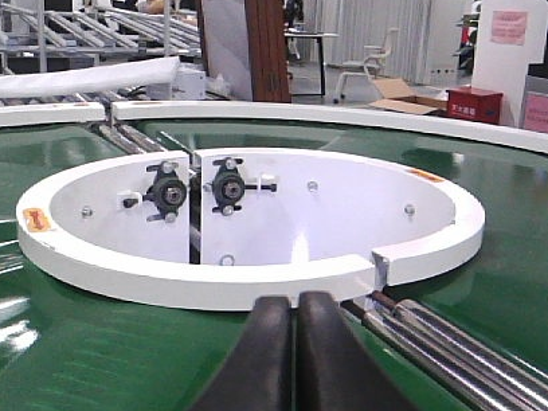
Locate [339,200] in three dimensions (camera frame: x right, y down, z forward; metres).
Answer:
(0.117, -0.009, 1.189)

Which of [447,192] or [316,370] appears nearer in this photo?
[316,370]

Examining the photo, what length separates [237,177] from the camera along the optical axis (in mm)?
1188

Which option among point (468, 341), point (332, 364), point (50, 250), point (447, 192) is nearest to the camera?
point (332, 364)

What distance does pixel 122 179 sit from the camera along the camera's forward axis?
1.079 meters

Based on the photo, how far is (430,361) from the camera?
2.006ft

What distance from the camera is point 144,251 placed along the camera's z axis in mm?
1119

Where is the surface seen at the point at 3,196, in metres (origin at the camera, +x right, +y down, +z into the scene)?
(-0.407, -0.014, 1.016)

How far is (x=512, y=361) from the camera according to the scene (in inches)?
24.46

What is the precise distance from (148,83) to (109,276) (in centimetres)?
143.1

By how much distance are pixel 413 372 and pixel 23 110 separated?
46.57 inches

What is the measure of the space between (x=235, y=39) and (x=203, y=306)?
167.8 centimetres

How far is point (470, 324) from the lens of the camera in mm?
691

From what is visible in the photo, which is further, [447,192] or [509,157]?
[509,157]

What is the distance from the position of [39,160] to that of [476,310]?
0.853m

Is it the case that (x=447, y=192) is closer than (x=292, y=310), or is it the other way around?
(x=292, y=310)

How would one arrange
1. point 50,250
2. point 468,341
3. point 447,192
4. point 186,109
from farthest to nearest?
1. point 186,109
2. point 447,192
3. point 50,250
4. point 468,341

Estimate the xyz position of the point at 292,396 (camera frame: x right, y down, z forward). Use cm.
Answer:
(0.3, 3.2, 11.3)

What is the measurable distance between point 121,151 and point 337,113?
25.32 inches

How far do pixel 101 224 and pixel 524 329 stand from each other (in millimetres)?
639

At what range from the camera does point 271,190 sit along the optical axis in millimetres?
1213

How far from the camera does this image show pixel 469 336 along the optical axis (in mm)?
663

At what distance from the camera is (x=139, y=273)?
0.678m
